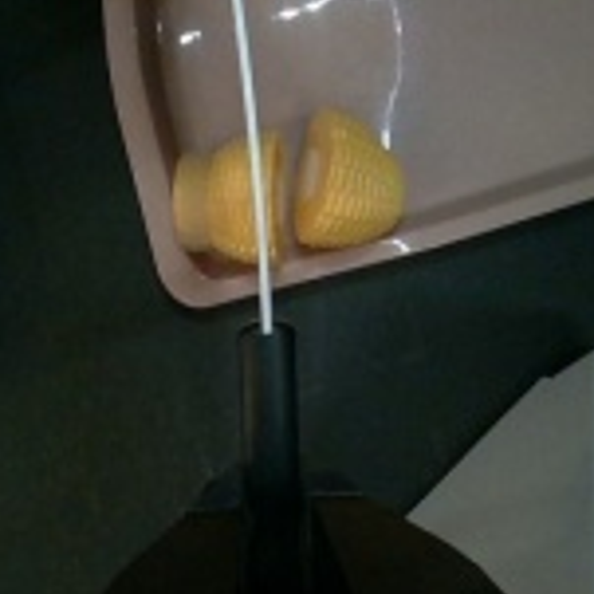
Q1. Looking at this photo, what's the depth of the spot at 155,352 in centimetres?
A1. 28.6

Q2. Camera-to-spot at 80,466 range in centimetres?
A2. 28.2

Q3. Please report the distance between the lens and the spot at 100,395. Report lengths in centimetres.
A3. 28.5

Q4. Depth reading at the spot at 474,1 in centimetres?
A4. 30.8

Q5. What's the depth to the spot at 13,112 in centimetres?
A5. 29.8

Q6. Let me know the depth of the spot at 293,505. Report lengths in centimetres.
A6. 10.9

